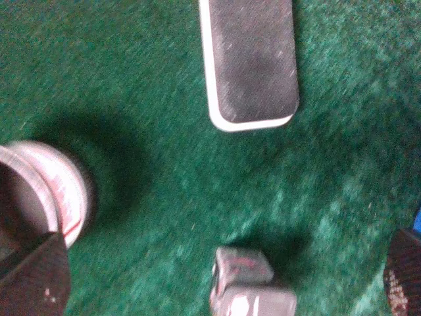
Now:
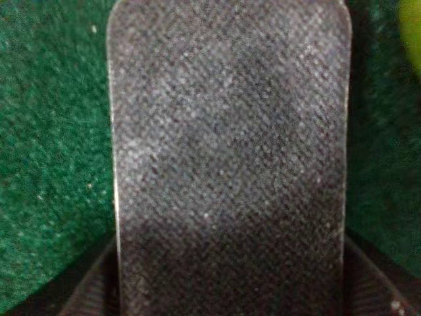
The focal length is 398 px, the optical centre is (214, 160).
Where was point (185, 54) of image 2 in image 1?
out of view
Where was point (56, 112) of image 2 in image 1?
out of view
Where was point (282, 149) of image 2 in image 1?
out of view
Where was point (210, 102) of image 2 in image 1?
out of view
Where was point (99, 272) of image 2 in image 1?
on the gripper
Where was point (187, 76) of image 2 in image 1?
out of view
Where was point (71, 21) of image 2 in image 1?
out of view
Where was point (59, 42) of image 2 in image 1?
out of view
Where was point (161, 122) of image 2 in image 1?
out of view
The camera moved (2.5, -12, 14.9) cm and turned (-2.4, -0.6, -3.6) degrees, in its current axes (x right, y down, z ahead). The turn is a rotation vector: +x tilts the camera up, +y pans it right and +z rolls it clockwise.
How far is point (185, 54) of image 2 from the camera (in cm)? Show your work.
In image 1: out of view, so can't triangulate
Depth by eye ≈ 8.7 cm
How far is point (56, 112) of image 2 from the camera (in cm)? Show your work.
In image 1: out of view, so can't triangulate
Depth by eye ≈ 12.5 cm
